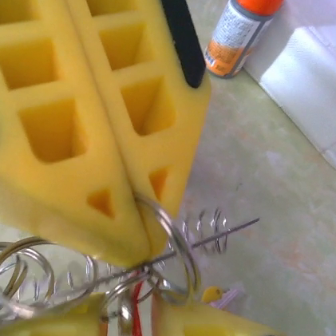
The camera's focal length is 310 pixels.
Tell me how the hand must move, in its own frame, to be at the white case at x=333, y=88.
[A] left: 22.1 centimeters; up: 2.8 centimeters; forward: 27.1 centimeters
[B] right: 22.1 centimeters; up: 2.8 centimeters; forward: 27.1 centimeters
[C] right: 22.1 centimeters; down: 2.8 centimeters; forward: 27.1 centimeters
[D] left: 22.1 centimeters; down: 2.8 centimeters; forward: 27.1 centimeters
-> B
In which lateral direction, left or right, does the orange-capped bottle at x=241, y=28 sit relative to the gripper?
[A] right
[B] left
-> A
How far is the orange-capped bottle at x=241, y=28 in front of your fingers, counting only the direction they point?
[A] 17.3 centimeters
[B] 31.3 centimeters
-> B
